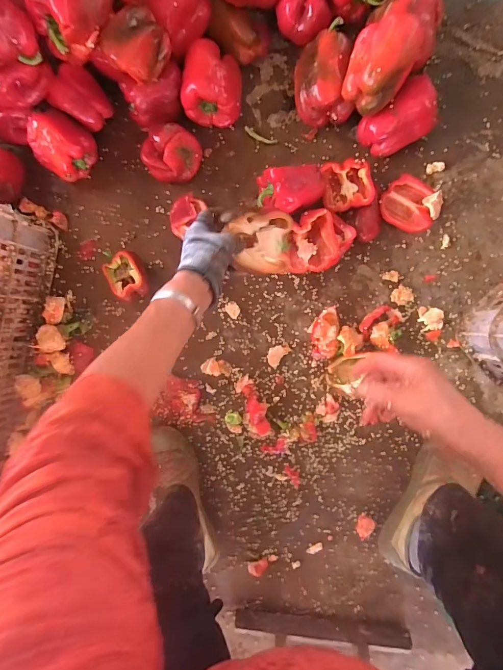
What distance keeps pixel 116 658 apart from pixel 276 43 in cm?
77.8

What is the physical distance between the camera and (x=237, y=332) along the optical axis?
2.063ft

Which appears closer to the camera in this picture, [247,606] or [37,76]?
[37,76]

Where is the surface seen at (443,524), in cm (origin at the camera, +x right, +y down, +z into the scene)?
(25.2, 25.0, 47.1)

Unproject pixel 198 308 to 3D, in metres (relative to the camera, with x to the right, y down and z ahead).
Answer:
(-0.061, -0.030, 0.409)

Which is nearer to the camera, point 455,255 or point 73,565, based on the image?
point 73,565

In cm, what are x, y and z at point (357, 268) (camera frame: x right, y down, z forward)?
(18.1, -11.3, 60.7)

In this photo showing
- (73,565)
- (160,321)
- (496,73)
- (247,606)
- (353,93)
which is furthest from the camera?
(247,606)

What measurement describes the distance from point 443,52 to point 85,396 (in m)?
0.73

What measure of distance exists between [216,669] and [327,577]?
1.684 ft

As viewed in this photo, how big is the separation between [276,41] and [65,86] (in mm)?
349

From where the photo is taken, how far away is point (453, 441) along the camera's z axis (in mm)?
310

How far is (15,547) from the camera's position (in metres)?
0.20

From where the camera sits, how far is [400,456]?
2.021ft

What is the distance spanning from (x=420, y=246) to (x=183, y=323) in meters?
0.43

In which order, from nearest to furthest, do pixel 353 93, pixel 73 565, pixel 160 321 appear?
pixel 73 565 → pixel 160 321 → pixel 353 93

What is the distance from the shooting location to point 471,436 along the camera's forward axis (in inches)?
11.95

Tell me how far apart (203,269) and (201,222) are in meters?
0.09

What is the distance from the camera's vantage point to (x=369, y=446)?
2.038 feet

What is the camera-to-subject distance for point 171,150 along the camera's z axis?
1.858 ft

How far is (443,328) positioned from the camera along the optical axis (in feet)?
1.97

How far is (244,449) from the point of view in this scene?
63.8cm

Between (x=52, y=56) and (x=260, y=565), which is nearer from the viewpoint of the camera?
(x=52, y=56)
